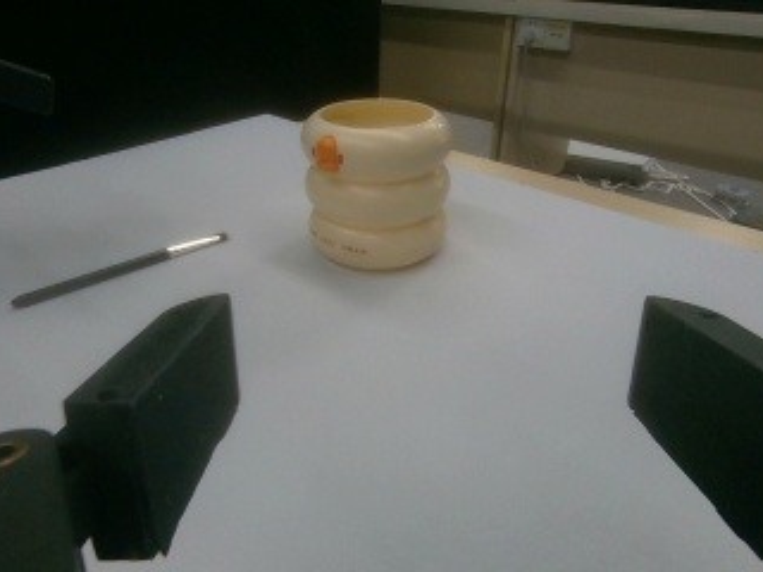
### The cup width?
3.7 in

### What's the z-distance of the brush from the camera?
14.6 in

